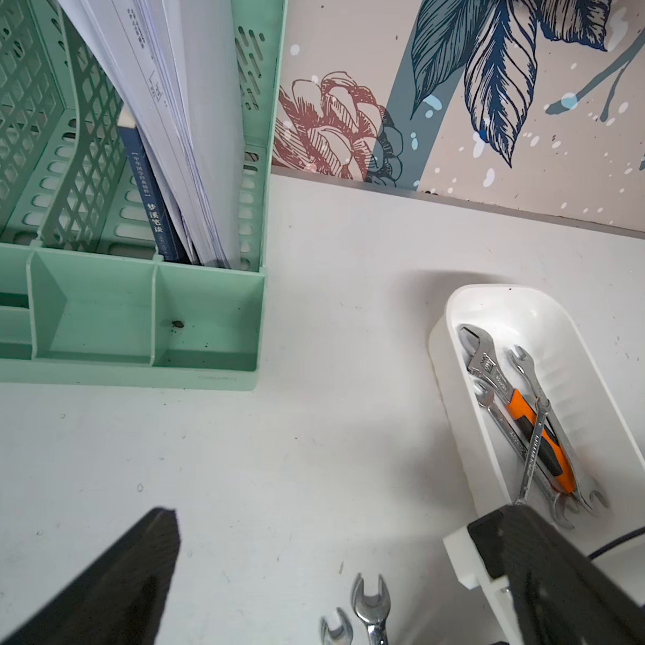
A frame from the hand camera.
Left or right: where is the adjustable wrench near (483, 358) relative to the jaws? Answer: Right.
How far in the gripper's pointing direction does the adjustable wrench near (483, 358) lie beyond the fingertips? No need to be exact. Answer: Approximately 29 cm.
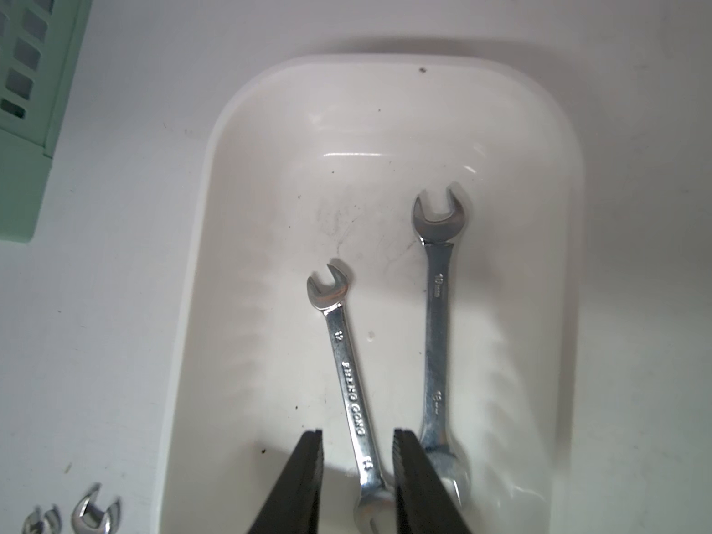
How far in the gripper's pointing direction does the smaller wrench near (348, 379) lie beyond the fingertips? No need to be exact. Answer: Approximately 8 cm.
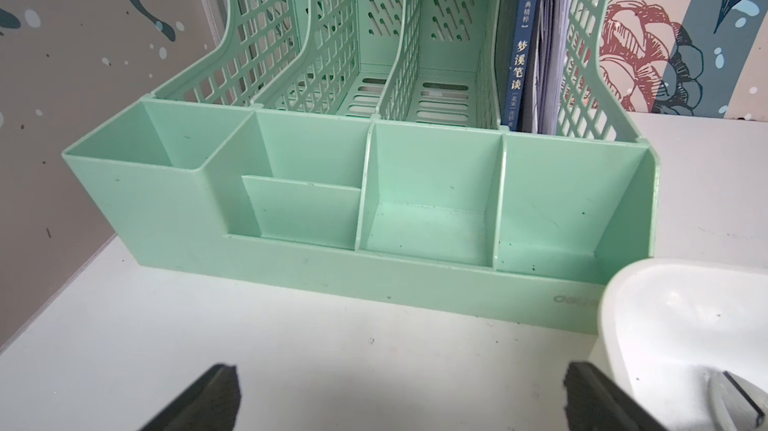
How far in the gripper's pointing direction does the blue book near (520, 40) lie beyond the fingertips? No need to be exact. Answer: Approximately 14 cm.
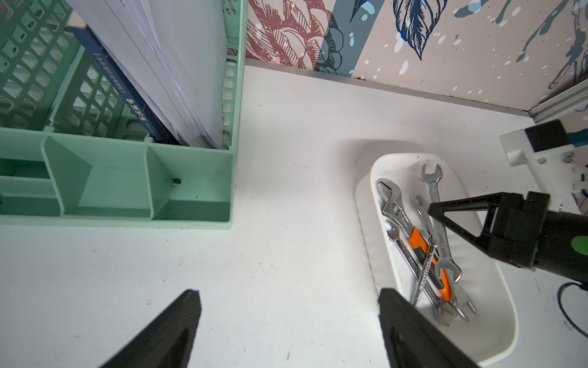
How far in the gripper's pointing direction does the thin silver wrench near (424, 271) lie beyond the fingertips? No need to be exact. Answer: Approximately 15 cm.
